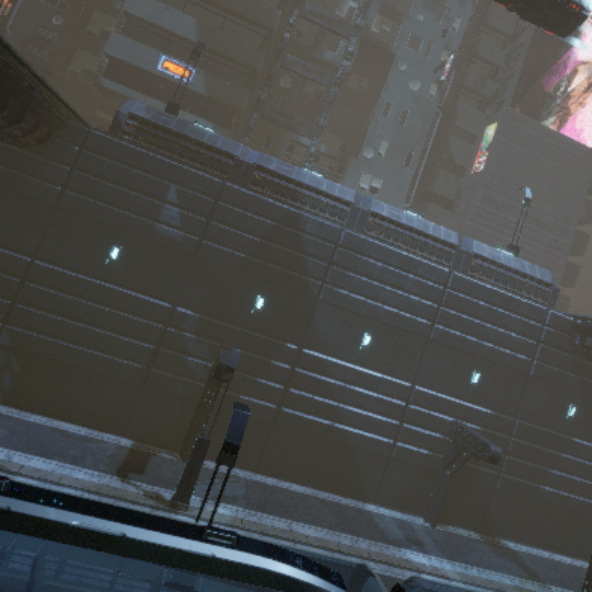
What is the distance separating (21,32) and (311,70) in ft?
62.8

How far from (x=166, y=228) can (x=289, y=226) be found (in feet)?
18.0

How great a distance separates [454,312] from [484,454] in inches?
262

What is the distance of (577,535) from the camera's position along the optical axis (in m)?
25.9

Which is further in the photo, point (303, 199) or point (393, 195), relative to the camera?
point (393, 195)

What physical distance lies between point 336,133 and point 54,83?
67.8ft

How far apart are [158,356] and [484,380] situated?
15912 millimetres

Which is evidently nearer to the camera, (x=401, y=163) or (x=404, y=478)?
(x=404, y=478)

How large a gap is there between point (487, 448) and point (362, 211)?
39.7ft

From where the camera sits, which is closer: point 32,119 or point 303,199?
point 32,119

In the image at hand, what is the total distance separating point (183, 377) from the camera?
22.5 meters

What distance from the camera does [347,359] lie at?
77.3 ft

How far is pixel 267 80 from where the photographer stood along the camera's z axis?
32.5 m

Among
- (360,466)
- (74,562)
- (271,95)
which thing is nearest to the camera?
(74,562)

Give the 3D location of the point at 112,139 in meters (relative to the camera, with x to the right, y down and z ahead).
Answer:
(-7.89, -6.91, 21.25)

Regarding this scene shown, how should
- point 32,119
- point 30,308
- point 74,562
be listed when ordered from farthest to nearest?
1. point 30,308
2. point 32,119
3. point 74,562

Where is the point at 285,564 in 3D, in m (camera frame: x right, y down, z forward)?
(-0.09, 3.34, 6.57)

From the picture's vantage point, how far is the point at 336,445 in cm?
2379

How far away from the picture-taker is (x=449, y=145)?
3784 cm

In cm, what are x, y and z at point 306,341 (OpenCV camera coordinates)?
(61, 202, 2323)

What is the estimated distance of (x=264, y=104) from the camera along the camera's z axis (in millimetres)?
32437

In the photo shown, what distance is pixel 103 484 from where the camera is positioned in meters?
18.2

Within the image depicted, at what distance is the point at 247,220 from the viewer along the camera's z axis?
2226 cm
